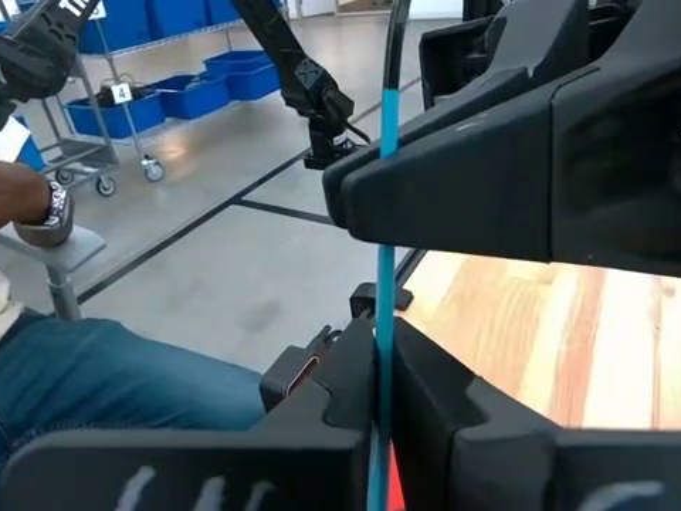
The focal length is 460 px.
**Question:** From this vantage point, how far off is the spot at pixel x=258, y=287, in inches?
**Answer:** 73 inches.

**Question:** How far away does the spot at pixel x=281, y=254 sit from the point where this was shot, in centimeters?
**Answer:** 206 centimeters.

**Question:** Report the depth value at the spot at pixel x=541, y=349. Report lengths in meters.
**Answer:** 0.39 meters.

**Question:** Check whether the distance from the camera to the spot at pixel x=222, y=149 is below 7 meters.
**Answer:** Yes.

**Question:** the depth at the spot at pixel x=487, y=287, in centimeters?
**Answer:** 47 centimeters.

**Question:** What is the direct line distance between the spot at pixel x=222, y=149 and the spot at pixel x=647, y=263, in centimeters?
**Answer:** 349 centimeters.

